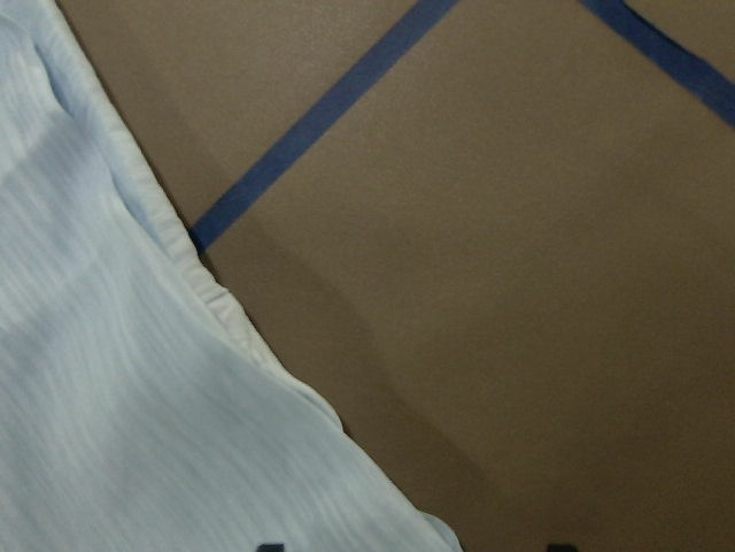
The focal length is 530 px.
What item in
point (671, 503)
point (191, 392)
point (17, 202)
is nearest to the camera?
point (671, 503)

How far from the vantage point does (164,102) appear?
0.633 ft

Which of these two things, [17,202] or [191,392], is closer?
[191,392]

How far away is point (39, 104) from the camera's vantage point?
19.8 centimetres

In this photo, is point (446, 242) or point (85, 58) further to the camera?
point (85, 58)

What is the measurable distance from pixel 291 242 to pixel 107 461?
9.6 centimetres

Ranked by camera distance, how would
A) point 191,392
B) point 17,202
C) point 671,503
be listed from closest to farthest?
point 671,503, point 191,392, point 17,202

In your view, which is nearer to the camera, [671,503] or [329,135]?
[671,503]

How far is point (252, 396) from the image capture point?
0.167 meters

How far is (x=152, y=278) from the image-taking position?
17.0cm

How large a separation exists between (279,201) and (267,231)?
0.011 m

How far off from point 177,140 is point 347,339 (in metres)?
0.095

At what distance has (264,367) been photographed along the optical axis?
0.549 ft

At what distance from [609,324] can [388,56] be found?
0.109 m

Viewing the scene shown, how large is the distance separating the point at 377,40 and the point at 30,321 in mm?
155

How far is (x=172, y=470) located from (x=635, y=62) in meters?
0.193

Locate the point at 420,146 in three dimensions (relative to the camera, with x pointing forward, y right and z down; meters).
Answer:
(0.170, 0.017, -0.041)

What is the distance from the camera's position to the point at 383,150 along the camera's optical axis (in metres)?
0.173

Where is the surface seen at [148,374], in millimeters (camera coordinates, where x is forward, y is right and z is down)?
(173, -72, 33)

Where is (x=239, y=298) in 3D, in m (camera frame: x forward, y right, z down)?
(0.178, -0.043, 0.008)

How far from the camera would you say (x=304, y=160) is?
0.179 m

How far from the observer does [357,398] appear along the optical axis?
0.165 m

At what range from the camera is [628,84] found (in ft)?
0.520
